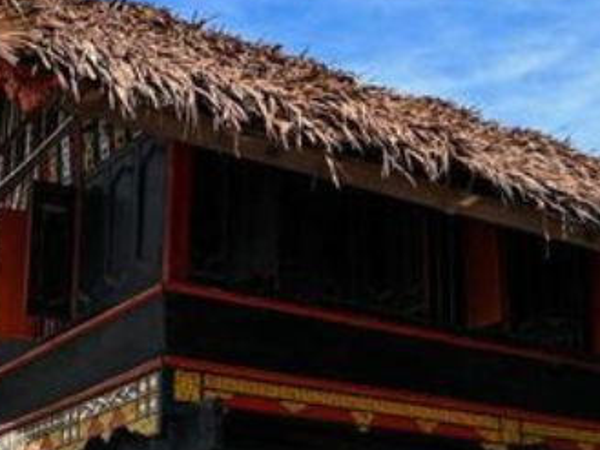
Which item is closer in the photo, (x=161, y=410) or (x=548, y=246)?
(x=161, y=410)

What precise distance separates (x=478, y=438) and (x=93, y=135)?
9.48ft

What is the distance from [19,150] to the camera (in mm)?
7904

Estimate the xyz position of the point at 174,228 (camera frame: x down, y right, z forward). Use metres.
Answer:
(0.02, -0.63, 5.81)

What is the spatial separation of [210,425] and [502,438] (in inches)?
80.0

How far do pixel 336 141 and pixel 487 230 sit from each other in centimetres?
199

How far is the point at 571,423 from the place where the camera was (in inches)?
280

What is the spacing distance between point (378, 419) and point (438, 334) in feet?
2.39

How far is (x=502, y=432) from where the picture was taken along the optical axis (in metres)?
6.73

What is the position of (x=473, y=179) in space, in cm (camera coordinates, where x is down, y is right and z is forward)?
(-23, 87, 582)

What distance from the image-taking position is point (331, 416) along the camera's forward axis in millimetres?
6008

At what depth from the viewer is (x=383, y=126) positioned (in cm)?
547

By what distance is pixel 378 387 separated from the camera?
6263 mm

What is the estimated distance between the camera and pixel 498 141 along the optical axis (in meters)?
6.74

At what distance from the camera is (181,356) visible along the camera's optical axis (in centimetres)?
560

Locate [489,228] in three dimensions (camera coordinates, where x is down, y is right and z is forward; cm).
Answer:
(2, 114, 697)

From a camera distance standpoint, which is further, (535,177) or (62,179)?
(62,179)

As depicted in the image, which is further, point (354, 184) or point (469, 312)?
point (469, 312)

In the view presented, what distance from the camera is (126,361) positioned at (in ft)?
19.4

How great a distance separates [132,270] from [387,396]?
1.54 m

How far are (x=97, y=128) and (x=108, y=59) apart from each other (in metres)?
1.95
